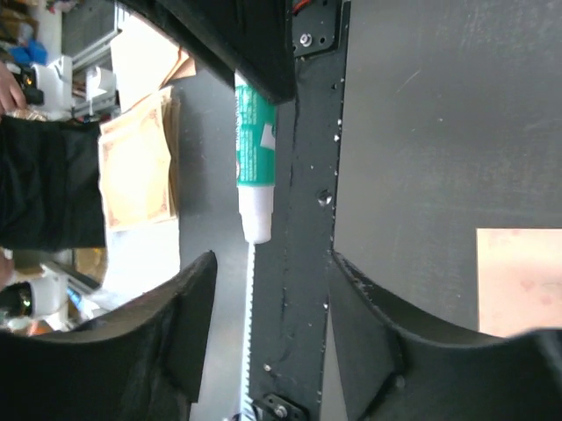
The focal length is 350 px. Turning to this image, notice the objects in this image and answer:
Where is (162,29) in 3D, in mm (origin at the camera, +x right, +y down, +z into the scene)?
(-54, -84, 155)

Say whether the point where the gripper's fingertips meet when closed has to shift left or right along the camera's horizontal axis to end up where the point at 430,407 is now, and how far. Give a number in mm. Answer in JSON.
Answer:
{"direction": "right", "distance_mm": 25}

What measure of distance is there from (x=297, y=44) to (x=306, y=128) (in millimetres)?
97

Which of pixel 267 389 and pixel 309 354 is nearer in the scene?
pixel 309 354

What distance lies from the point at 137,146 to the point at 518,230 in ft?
1.91

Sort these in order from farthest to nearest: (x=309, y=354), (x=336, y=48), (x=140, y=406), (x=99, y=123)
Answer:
(x=99, y=123), (x=309, y=354), (x=336, y=48), (x=140, y=406)

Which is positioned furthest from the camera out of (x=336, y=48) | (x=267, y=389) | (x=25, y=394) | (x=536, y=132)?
(x=267, y=389)

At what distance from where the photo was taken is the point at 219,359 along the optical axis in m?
0.51

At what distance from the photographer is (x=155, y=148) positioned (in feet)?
1.81

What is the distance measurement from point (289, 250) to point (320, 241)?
0.153ft

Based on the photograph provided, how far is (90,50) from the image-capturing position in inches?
29.76

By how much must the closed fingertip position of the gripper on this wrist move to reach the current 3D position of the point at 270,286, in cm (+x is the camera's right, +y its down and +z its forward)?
(-1.0, 7.2, 28.7)

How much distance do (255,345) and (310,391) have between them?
94mm

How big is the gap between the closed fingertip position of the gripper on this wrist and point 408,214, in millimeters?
212

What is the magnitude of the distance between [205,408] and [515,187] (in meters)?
0.52

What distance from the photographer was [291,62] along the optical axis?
0.503 ft

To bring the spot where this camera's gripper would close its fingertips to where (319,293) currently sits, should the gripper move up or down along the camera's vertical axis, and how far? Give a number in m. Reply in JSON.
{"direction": "down", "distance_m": 0.070}

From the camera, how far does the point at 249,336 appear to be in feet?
1.52

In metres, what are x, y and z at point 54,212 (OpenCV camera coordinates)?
(-0.544, -0.002, 0.821)

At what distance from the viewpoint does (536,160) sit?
0.838 feet

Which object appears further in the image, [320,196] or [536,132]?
[320,196]

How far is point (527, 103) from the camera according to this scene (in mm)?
259

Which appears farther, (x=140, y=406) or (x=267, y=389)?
(x=267, y=389)

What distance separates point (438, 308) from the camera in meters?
0.30

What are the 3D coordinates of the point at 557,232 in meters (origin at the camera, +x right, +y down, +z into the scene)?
(0.200, 0.014, 0.246)

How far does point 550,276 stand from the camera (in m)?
0.25

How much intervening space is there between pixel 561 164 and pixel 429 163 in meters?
0.09
